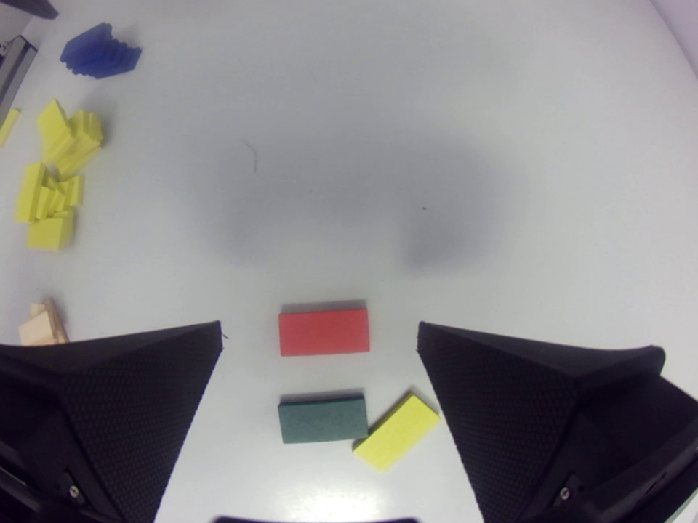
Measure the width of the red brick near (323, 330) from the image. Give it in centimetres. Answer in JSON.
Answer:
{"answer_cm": 2.0}
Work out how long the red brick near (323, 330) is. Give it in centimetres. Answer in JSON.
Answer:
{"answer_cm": 4.1}
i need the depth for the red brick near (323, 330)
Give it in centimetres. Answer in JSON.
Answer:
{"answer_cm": 15.1}
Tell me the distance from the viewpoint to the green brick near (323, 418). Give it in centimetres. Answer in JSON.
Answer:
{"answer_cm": 14.3}
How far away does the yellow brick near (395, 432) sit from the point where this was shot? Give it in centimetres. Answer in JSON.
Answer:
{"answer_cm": 13.9}
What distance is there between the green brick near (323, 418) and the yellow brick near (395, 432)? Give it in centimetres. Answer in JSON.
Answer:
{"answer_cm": 3.5}
